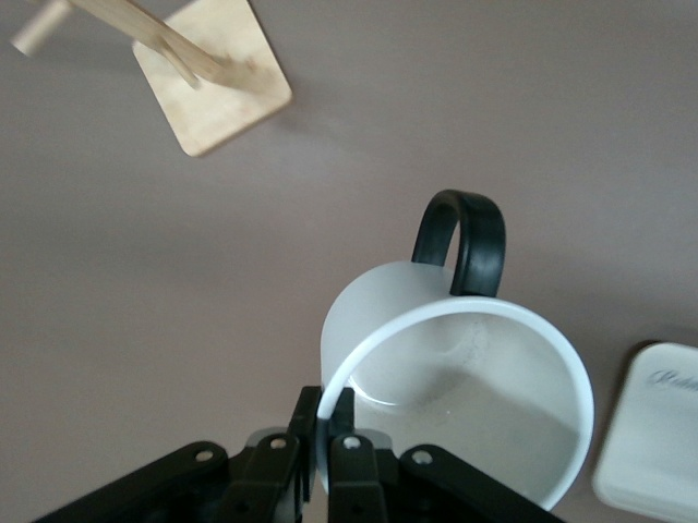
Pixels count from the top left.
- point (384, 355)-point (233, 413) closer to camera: Point (384, 355).
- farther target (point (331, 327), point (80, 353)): Point (80, 353).
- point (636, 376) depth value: 50.8 centimetres.
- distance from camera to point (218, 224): 56.2 centimetres.
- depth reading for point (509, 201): 50.5 centimetres.
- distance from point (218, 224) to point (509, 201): 37.2 centimetres.
